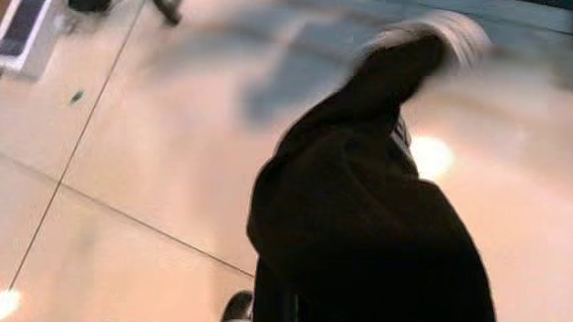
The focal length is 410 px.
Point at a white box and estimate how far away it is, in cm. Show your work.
Location: (23, 41)
Edges: (5, 14), (56, 36)
Span in the image = √((56 - 5)² + (36 - 14)²) = 56 px
Physical span ≈ 12.6 cm
Distance = focal length · physical span / span in the image = 410 · 12.6 / 56 = 92.2 cm
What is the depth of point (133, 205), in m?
0.788
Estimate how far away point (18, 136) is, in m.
0.905
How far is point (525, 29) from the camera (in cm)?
67.2
